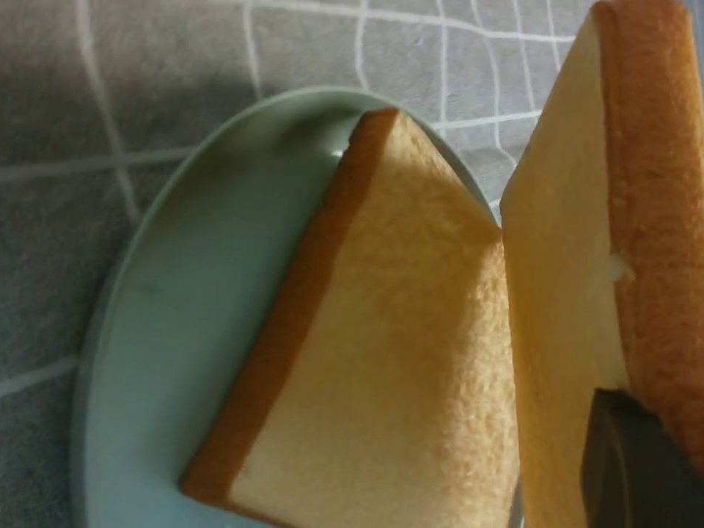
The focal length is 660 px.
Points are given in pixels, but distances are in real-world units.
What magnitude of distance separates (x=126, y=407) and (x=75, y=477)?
0.049 ft

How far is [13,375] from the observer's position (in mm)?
114

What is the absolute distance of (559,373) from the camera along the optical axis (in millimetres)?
147

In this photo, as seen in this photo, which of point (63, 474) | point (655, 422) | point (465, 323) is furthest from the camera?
point (465, 323)

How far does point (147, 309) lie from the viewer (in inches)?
5.26

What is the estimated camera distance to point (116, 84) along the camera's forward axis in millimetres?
134

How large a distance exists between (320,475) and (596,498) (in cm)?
7.3

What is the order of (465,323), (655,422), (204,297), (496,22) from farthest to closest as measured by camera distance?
(496,22), (465,323), (204,297), (655,422)

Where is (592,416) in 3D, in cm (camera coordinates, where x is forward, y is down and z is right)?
(10.5, 2.5, 3.9)

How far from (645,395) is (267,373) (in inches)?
3.15

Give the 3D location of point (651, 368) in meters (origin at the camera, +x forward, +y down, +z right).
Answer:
(0.107, 0.017, 0.050)

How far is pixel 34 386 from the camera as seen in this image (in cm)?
11.6

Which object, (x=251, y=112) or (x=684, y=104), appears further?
(x=251, y=112)

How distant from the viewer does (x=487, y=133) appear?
0.268 metres

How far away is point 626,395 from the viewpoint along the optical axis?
107 millimetres

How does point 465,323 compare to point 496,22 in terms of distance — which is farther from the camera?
point 496,22

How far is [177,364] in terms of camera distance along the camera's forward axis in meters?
0.139

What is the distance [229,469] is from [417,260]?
3.16 inches

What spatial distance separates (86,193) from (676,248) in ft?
0.352

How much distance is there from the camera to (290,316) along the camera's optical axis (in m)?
0.156

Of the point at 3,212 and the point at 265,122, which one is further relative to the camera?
the point at 265,122

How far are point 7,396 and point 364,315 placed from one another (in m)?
0.083

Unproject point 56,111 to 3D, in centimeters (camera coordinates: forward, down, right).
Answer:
(12.3, -2.7, -5.3)
